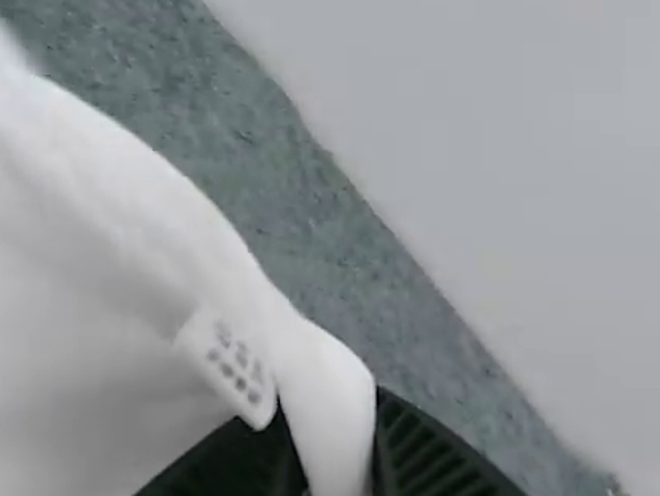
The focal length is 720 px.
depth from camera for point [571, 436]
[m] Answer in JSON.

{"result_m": 0.480}

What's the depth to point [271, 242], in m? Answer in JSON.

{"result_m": 0.311}

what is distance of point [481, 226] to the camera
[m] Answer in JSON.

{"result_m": 0.381}

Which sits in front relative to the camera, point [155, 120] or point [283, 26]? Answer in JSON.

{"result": "point [155, 120]"}

